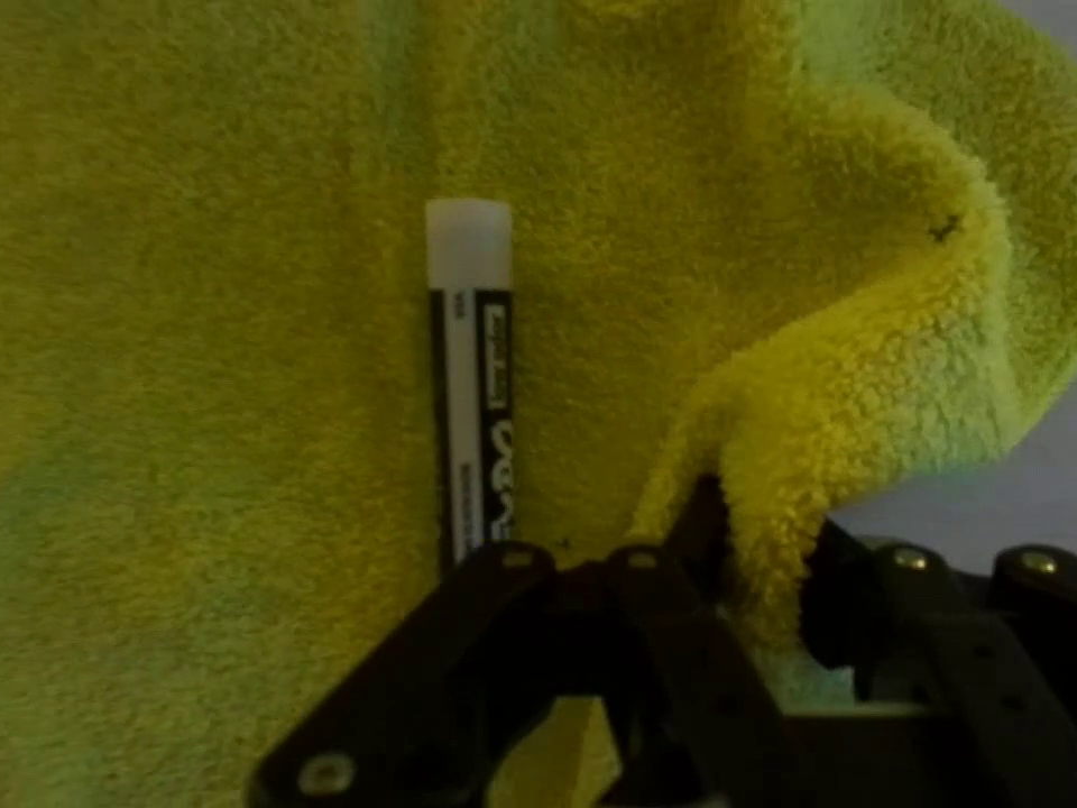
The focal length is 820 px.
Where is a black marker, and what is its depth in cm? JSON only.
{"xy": [470, 383], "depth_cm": 17.6}
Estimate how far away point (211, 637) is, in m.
0.20
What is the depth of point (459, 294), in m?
0.17
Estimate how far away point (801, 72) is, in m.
0.17
